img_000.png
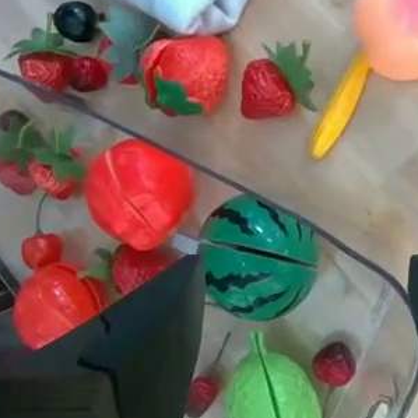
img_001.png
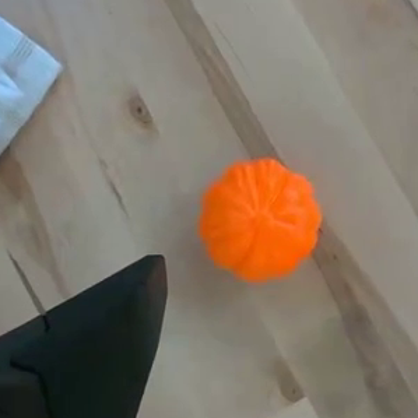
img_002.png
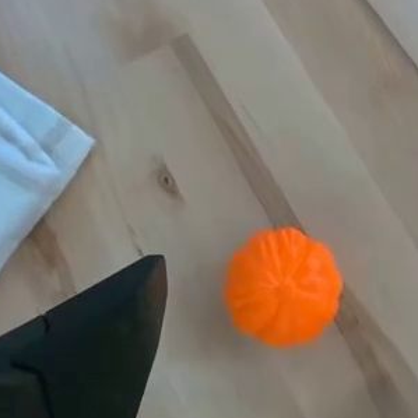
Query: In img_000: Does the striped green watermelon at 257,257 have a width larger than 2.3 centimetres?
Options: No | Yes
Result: Yes
